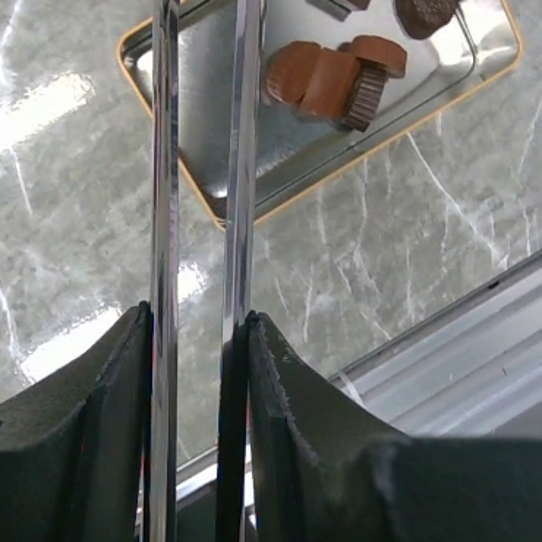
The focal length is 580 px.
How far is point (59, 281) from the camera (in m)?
0.344
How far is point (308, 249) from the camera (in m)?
0.360
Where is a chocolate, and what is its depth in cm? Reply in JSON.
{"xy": [427, 8], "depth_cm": 32.5}
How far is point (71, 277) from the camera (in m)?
0.344
